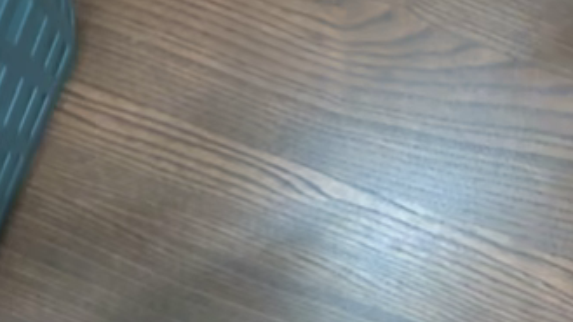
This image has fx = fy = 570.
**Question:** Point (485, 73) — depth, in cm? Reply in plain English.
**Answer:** Looking through the camera, point (485, 73) is about 38.5 cm away.

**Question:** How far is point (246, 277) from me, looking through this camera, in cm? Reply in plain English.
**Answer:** In this image, the depth of point (246, 277) is roughly 36.4 cm.

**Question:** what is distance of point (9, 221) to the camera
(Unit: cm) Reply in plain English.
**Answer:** The distance from the camera to point (9, 221) is 36.3 cm.

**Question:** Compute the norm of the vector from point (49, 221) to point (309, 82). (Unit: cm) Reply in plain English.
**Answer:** The 3D distance between point (49, 221) and point (309, 82) comes to 18.8 cm.

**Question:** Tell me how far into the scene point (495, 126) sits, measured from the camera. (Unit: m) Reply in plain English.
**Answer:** The z-distance from the camera to point (495, 126) is 0.381 m.

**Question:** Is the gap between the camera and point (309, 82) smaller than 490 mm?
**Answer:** yes

